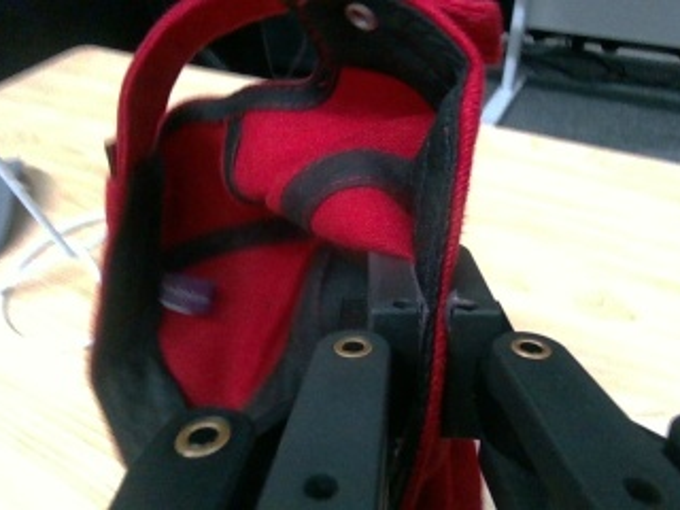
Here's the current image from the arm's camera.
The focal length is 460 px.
far object the surface at x=623, y=98 vs the surface at x=224, y=419: The surface at x=623, y=98.
the surface at x=173, y=256 depth (from camera): 7.2 inches.
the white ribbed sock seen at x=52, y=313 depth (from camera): White ribbed sock not visible.
the cap seen at x=324, y=137 to the surface at x=247, y=470 dist: 4.9 inches.
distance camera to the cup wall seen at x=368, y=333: Not visible.
